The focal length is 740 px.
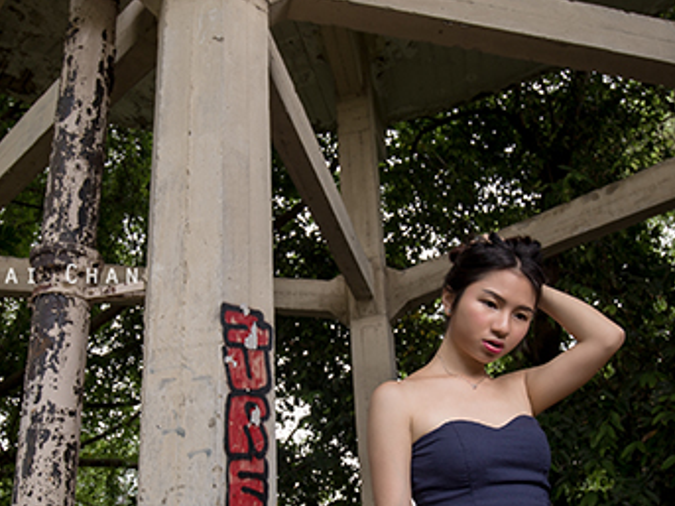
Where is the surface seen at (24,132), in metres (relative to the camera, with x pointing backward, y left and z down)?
(-4.90, 2.07, -0.78)

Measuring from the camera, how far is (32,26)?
793cm

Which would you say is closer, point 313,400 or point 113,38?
point 113,38

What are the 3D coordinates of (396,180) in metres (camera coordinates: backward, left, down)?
(-9.95, -0.76, -0.93)

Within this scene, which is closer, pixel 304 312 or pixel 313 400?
pixel 304 312

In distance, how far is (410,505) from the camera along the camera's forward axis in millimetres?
1498

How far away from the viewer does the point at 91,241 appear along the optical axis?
4.04 metres

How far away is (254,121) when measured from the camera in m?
3.38

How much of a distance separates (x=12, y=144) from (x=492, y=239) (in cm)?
409

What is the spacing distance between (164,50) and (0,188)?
7.88 feet

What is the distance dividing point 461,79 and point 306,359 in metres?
3.73

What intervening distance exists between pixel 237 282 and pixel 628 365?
512 cm

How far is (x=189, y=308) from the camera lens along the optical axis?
9.52ft

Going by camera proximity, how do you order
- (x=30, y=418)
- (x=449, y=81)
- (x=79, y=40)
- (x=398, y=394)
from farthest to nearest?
(x=449, y=81), (x=79, y=40), (x=30, y=418), (x=398, y=394)

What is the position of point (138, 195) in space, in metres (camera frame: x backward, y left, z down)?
(-10.94, 2.95, -0.82)

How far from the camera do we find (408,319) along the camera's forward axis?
10057 mm

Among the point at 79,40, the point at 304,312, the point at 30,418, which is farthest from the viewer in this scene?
the point at 304,312

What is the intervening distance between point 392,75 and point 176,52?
557cm

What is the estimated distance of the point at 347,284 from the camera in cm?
693

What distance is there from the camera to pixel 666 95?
909 cm

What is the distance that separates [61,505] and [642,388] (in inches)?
206

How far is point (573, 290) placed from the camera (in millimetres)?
7733

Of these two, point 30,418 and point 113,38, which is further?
point 113,38
